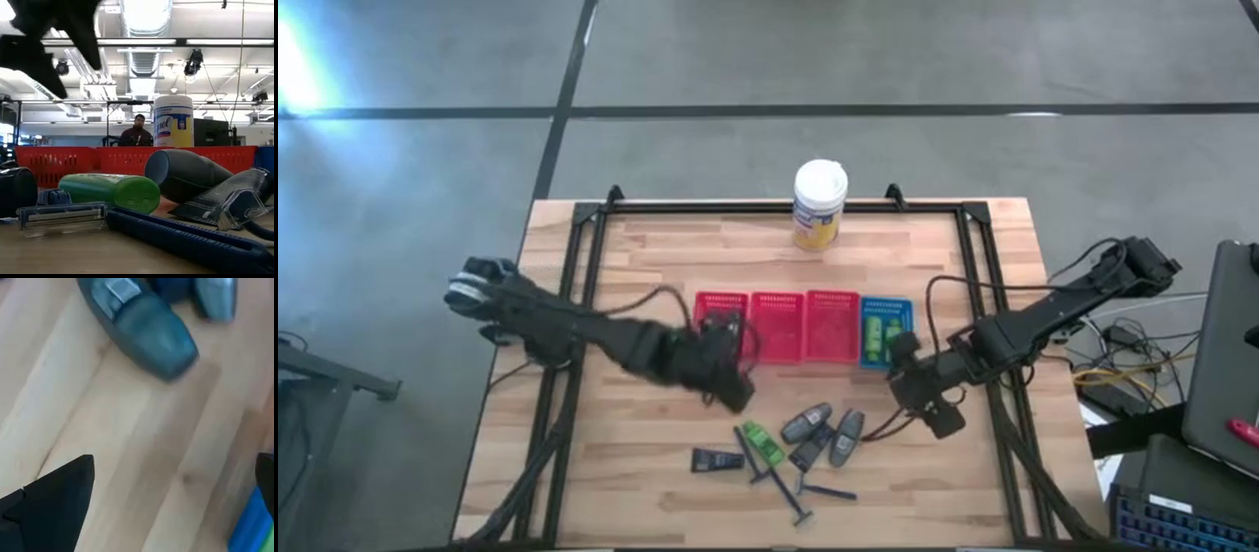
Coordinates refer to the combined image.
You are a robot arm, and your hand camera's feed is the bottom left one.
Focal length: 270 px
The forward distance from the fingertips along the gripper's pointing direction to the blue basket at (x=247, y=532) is 0.039 m.
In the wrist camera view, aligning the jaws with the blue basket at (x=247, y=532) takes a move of 0.049 m right and 0.070 m down.
